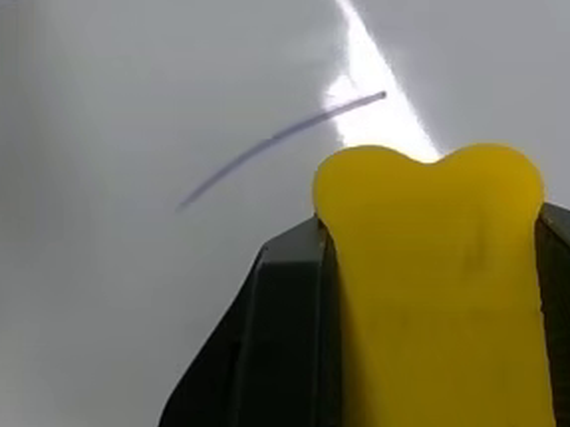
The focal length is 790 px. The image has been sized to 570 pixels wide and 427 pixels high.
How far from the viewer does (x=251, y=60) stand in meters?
0.191

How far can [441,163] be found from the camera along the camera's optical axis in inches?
3.74

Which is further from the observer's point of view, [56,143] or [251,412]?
[56,143]

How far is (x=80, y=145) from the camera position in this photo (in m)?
0.193

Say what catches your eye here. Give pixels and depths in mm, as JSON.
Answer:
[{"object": "eraser", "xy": [449, 372], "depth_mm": 86}, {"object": "drawings", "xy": [275, 140], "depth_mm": 183}]

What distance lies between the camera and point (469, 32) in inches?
7.14

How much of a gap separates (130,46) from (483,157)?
126 mm

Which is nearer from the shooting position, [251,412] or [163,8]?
[251,412]

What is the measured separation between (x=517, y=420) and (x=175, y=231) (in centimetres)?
11.1

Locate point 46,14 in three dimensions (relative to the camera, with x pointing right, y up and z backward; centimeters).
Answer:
(-6.1, 5.2, -20.6)

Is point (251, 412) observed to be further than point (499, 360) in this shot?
No

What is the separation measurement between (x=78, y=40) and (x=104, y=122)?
0.025m

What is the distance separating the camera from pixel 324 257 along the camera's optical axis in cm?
8.6

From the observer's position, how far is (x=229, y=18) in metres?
0.196

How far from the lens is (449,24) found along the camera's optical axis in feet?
0.601

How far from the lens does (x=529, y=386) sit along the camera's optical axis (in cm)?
8.5

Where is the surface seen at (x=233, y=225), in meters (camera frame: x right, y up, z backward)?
(-0.011, -0.003, -0.179)

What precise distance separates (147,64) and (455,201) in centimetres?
12.2
